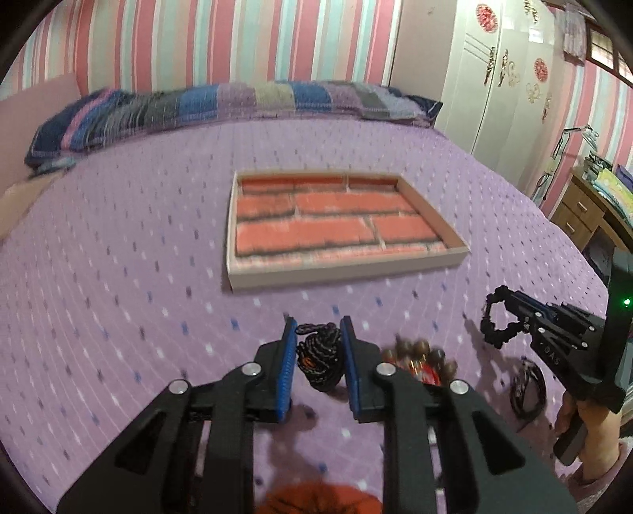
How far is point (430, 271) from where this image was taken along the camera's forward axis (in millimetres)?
319

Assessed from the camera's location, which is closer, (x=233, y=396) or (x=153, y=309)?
(x=233, y=396)

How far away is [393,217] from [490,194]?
1.419ft

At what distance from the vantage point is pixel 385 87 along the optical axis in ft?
4.293

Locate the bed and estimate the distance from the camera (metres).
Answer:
(119, 277), 0.249 metres

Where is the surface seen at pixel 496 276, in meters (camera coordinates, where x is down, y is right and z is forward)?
(0.028, 0.295, 0.321)

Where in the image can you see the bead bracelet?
[423,351]

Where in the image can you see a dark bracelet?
[528,389]

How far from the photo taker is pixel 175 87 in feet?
3.541

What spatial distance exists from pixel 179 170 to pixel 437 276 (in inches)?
22.25

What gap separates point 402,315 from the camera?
259 mm

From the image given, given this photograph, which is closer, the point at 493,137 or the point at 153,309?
the point at 153,309

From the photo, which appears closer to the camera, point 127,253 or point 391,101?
point 127,253

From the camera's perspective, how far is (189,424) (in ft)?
0.169

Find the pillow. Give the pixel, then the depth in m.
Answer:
(222,104), 0.791 m

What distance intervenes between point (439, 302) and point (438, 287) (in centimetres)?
2.7

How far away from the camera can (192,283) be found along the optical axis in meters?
0.260

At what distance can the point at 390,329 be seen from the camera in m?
0.243

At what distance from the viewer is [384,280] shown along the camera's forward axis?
29.6cm

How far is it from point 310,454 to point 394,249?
28.5 cm

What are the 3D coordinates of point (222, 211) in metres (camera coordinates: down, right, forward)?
(-0.077, -0.152, 0.365)
